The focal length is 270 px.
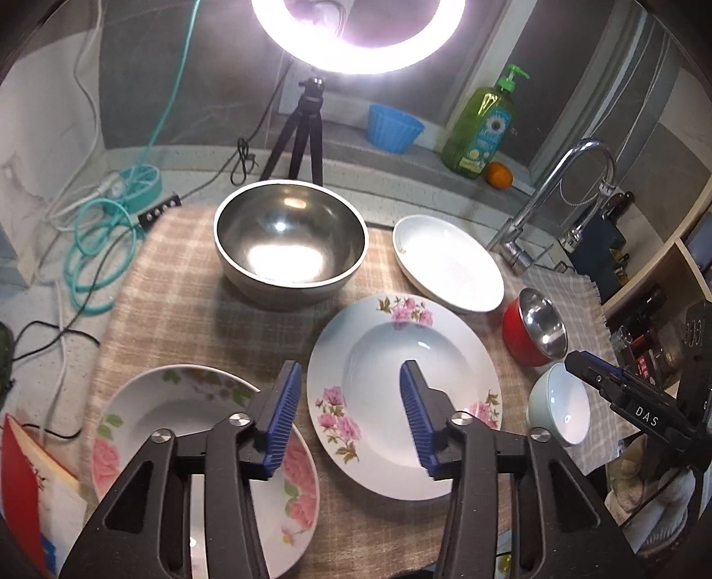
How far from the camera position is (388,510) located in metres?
0.18

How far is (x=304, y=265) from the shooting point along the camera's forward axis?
28.3 centimetres

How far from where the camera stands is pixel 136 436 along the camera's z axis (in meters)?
0.14

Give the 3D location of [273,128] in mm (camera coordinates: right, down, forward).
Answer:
(-138, -294, 404)

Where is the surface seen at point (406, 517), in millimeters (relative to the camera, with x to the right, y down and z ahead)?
(48, 195, 178)

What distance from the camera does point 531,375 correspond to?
317mm

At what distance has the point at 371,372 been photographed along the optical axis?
246mm

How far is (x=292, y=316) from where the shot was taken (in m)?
0.27

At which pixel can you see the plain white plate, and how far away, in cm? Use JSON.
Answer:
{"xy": [450, 263], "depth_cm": 39.3}

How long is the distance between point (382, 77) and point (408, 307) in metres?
0.48

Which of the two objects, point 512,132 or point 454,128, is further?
point 512,132

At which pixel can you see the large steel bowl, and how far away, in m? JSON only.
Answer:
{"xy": [292, 243], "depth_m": 0.284}

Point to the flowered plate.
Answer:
(401, 356)

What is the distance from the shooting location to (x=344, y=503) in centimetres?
17.6

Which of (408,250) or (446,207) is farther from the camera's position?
(446,207)

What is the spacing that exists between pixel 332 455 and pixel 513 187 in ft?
2.55

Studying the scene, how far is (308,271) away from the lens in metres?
0.28

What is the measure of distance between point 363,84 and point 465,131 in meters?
0.23

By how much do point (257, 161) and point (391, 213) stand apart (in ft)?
0.87

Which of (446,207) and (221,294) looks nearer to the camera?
(221,294)
